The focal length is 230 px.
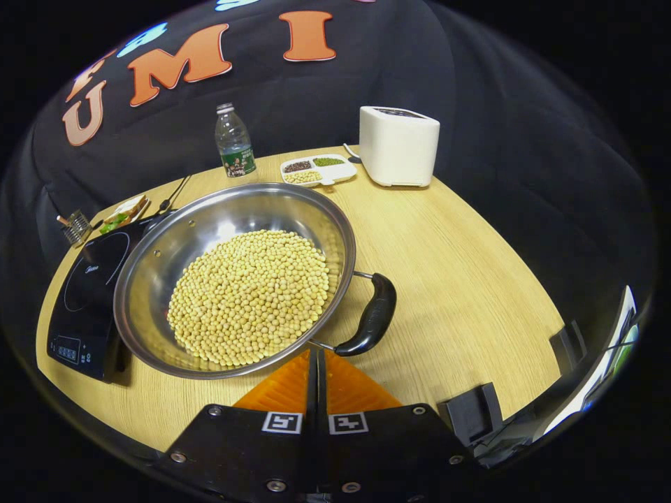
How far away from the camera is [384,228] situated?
0.31 meters

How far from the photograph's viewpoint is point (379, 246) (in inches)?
11.17

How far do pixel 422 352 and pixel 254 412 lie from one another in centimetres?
16.5

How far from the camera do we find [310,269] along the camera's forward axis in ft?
0.77

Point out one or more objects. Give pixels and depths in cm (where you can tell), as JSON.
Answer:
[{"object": "divided dish", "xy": [316, 170], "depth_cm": 43.0}, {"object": "white toaster", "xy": [398, 145], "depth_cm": 32.4}, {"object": "pot", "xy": [233, 276], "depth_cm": 23.5}, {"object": "bottle", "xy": [233, 142], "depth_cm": 30.5}, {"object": "black handle", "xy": [371, 316]}]

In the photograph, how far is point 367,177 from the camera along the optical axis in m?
0.43

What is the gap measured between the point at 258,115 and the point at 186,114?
23.2 cm

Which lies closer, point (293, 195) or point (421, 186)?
point (293, 195)

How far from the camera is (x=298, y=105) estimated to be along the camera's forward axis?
1.727ft

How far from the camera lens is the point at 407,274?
24.8 centimetres

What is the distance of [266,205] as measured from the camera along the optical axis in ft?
0.89

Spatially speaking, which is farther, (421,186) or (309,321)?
(421,186)

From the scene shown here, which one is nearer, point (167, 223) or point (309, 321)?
point (309, 321)

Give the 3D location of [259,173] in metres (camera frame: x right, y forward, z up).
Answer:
(-0.179, 0.488, 0.215)

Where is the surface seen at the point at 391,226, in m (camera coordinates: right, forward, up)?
(0.082, 0.314, 0.042)

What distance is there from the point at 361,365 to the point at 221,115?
1.435 ft

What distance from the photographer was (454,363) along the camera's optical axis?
0.537 ft

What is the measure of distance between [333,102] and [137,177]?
720 millimetres
